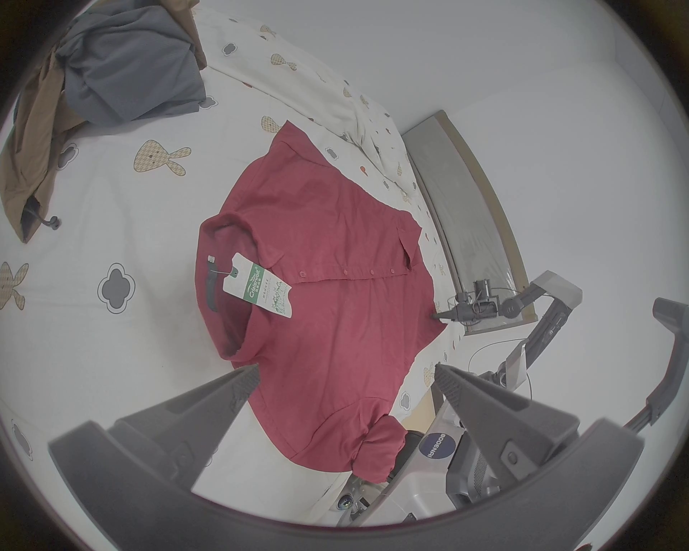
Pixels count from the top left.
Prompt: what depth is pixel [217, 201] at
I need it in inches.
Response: Roughly 8.5 inches

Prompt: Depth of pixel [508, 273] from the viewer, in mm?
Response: Roughly 820 millimetres

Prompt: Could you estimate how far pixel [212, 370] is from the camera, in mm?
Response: Roughly 161 millimetres

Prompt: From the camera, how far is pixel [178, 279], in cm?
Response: Roughly 16.1 centimetres

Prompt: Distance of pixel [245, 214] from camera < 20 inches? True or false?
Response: True

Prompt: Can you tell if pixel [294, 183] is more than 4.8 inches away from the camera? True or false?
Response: True

